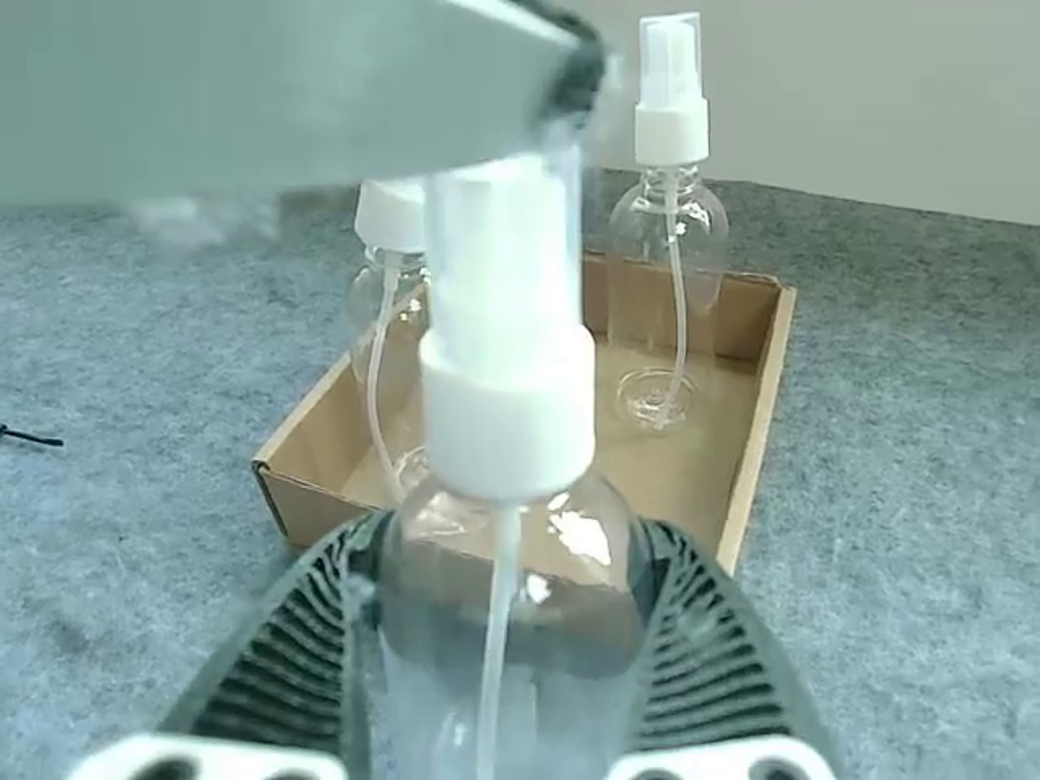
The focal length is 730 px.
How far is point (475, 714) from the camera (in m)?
0.110
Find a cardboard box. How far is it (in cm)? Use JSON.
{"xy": [691, 478], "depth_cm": 27.2}
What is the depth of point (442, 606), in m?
0.104
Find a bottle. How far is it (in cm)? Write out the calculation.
Pixel: (670, 223)
Edges: (610, 220), (727, 225)
Size in pixels = √((727 − 610)² + (225 − 220)²) = 117 px
Physical size ≈ 3.9 cm
Distance = focal length × physical size / size in pixels = 730 × 3.9 / 117 = 24.3 cm
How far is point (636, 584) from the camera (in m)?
0.107
